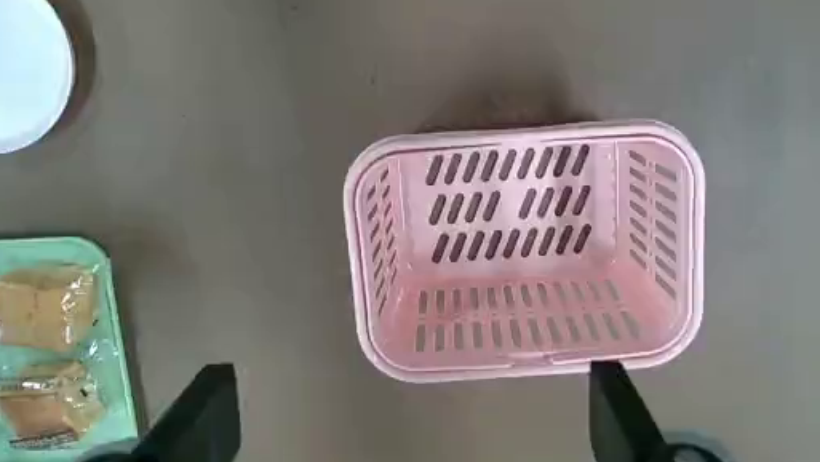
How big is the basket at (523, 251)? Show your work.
Actual size ≈ 27.0 cm
Opposite edges: (351, 263), (702, 240)
Apparent size = √((702 - 351)² + (263 - 240)²) = 352 px
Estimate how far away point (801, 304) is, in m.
0.639
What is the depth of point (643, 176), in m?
0.555
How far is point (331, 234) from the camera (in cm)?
62.8
